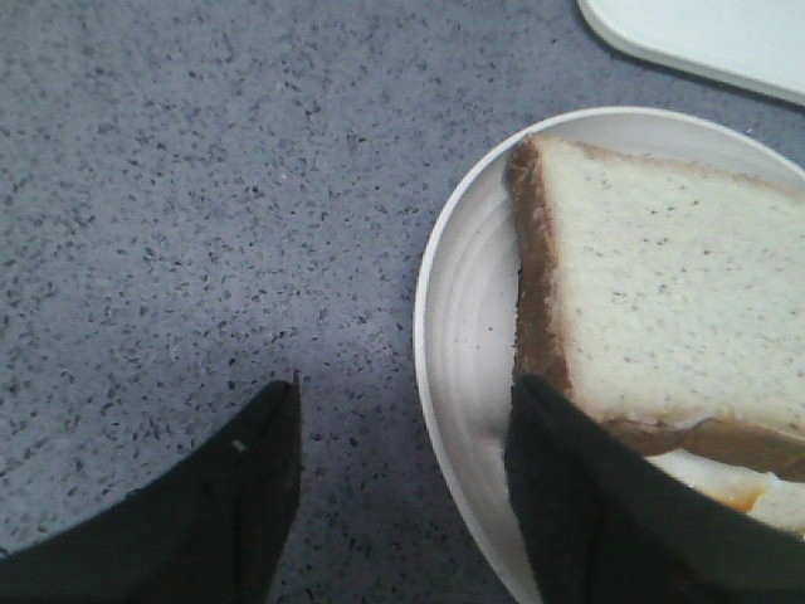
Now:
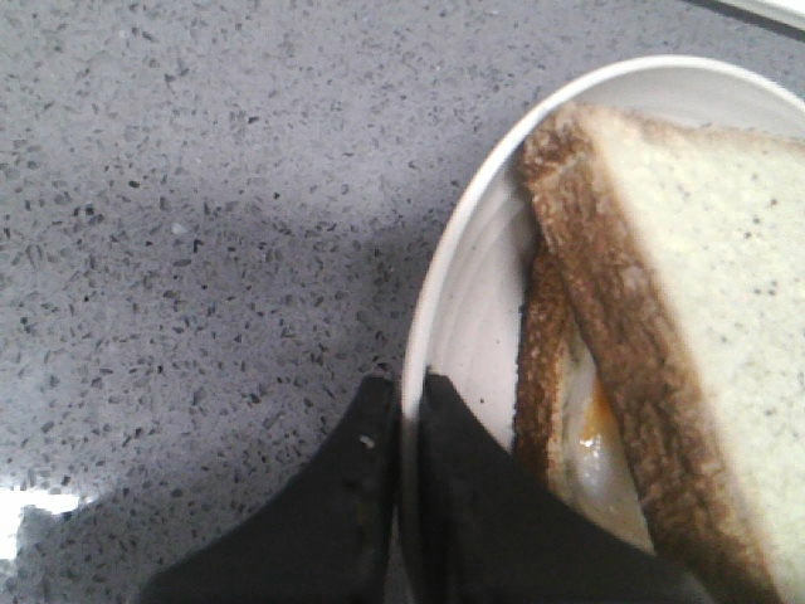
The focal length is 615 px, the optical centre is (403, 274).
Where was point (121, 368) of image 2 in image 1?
[273, 290]
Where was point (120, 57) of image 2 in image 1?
[277, 100]
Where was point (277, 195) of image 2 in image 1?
[378, 188]
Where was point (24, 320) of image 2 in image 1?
[213, 255]
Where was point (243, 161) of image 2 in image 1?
[355, 166]
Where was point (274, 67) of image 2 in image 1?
[376, 109]
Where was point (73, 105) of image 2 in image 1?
[248, 127]
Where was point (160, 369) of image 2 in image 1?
[299, 294]
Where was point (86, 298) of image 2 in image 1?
[252, 245]
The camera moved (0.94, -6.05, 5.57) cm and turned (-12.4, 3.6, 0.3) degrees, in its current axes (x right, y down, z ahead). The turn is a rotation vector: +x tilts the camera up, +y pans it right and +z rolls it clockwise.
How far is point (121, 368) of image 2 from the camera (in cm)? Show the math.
Same point in image 1: (273, 290)
Lens distortion: small
With the camera's turn undone = (273, 290) rotated by (12.4, -3.6, -0.3) degrees = (229, 155)
Parallax in y = 155 − 368 = -213 px
Pixels from centre = 155 − 274 = -119 px
Depth = (focal length × move down − pixels from centre × move ahead) / parallax = (615 × (-6.05) − (-119) × 5.57) / (-213) = (-3720.75 − (-662.83)) / (-213) = -3057.92 / (-213) = 14.4 cm
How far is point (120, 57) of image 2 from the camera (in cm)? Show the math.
Same point in image 1: (277, 100)
Lens distortion: small
With the camera's turn undone = (277, 100) rotated by (12.4, -3.6, -0.3) degrees = (221, -59)
Parallax in y = -59 − 57 = -116 px
Pixels from centre = -59 − 274 = -333 px
Depth = (focal length × move down − pixels from centre × move ahead) / parallax = (615 × (-6.05) − (-333) × 5.57) / (-116) = (-3720.75 − (-1854.81)) / (-116) = -1865.94 / (-116) = 16.1 cm
